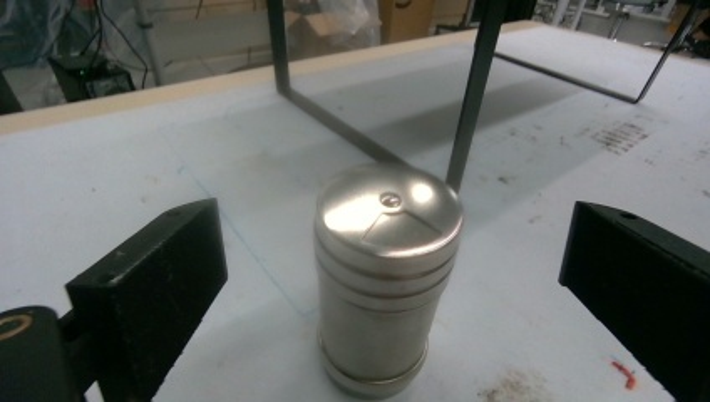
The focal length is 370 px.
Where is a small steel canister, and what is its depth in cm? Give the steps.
Location: (387, 215)
Edges: (320, 281), (446, 281)
Span in the image = 446 - 320 = 126 px
Physical span ≈ 3.5 cm
Depth = focal length · physical span / span in the image = 370 · 3.5 / 126 = 10.3 cm
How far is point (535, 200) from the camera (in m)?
0.24
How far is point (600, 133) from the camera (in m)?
0.32
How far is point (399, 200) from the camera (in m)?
0.10
